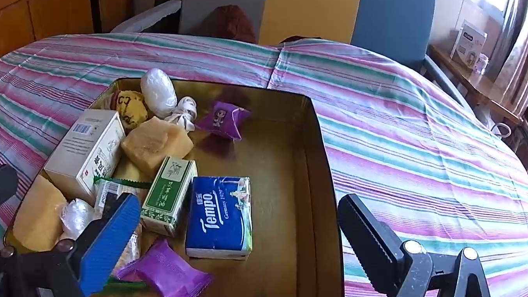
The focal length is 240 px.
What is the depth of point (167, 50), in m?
0.49
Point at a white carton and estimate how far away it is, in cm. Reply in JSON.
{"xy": [85, 156], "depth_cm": 19.2}
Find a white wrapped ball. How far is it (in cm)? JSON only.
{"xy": [159, 87], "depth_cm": 26.8}
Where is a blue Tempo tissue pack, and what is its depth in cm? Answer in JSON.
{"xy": [221, 218], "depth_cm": 18.4}
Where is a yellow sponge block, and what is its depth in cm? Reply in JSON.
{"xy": [155, 142], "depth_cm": 23.4}
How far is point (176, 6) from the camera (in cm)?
93.7
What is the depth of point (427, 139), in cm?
35.3
